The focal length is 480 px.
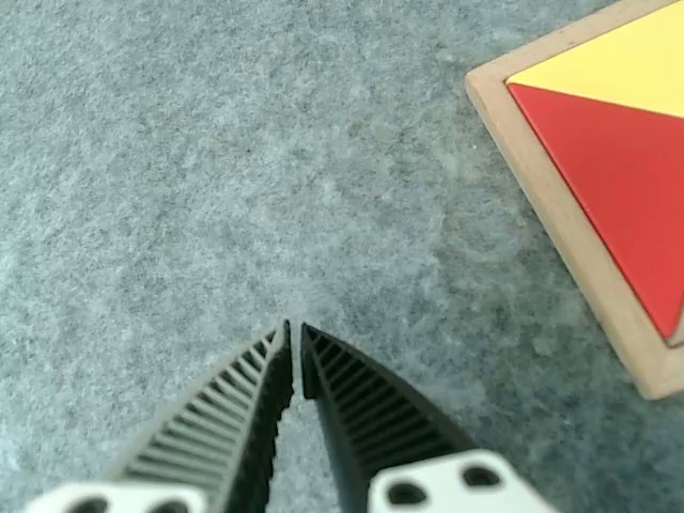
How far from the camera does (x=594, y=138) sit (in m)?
0.14

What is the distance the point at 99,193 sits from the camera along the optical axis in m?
0.18

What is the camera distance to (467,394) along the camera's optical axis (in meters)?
0.14

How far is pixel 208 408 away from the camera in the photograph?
0.09m

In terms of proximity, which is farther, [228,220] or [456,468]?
[228,220]

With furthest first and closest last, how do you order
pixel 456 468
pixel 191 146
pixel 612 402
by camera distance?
pixel 191 146, pixel 612 402, pixel 456 468

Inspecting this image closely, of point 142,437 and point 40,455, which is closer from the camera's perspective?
point 142,437

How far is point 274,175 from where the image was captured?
17.0 cm

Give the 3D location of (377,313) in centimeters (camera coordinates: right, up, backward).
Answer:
(1.5, -1.9, -15.3)

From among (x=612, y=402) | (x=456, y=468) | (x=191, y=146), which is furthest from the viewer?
(x=191, y=146)

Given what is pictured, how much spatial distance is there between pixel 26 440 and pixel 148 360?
5.0 cm

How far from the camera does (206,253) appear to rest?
6.59 inches

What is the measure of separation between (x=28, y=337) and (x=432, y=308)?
142 mm

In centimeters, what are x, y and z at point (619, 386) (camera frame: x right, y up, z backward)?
(8.0, -3.7, -13.5)

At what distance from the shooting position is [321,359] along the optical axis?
11.2 centimetres

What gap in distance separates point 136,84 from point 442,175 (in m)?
0.12

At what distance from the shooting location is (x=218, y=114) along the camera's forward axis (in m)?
0.18

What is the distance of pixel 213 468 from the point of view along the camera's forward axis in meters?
0.08

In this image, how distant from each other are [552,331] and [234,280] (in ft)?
0.33

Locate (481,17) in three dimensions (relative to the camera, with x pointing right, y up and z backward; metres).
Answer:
(0.052, 0.081, -0.168)

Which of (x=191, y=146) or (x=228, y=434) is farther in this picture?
(x=191, y=146)

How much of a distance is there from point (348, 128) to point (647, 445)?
12.9cm

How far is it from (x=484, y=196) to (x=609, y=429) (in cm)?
7.5
